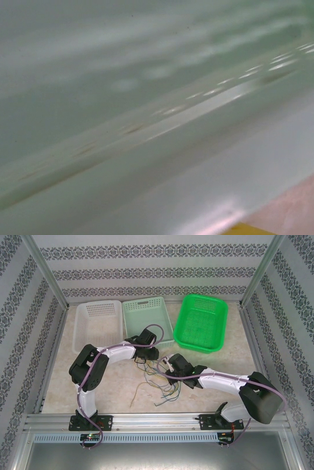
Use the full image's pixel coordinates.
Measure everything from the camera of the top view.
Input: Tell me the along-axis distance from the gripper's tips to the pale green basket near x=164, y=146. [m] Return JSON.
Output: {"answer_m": 0.034}
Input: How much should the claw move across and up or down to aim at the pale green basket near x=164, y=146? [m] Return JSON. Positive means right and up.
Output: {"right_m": -0.005, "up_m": 0.019}
